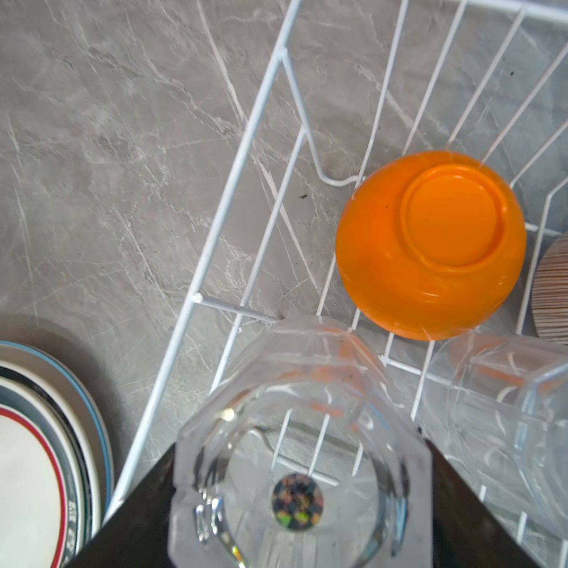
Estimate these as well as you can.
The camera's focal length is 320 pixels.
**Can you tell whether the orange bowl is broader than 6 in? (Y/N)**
N

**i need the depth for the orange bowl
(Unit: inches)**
6.5 in

